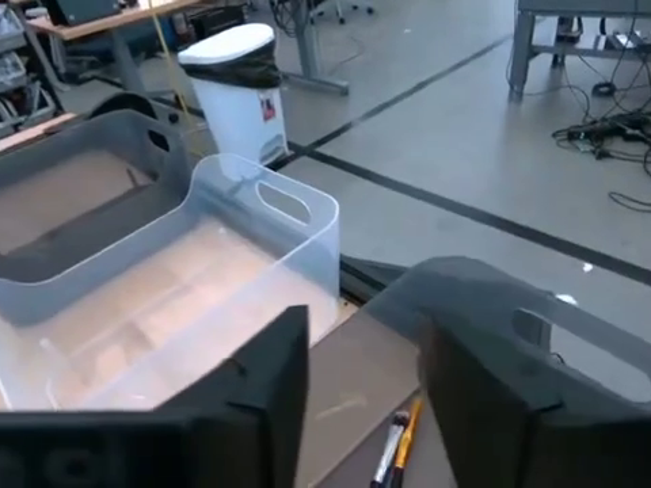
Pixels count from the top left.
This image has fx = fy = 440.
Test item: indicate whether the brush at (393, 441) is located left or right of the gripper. The brush at (393, 441)? right.
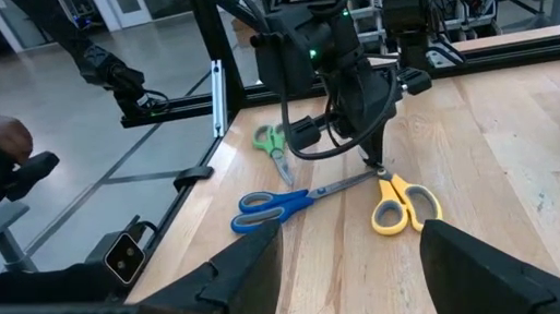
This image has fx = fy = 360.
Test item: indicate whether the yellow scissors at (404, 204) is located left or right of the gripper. The yellow scissors at (404, 204)? right.
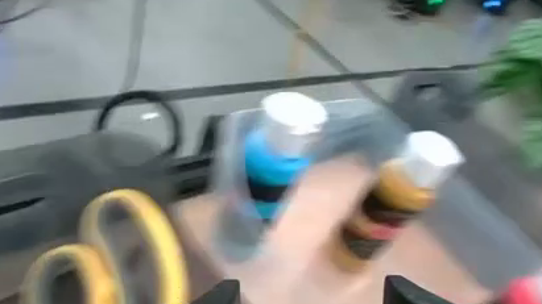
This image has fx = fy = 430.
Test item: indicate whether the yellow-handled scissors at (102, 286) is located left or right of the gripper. The yellow-handled scissors at (102, 286)? left.
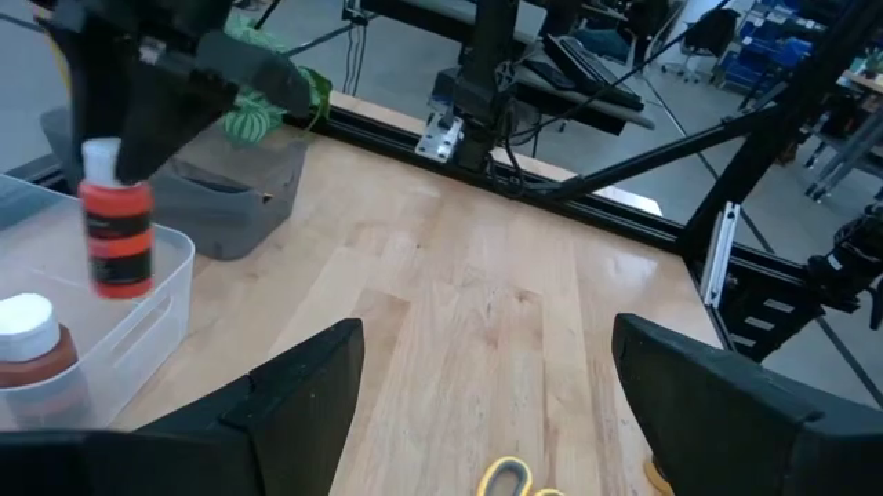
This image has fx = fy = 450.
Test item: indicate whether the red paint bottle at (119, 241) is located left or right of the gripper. The red paint bottle at (119, 241)? left.
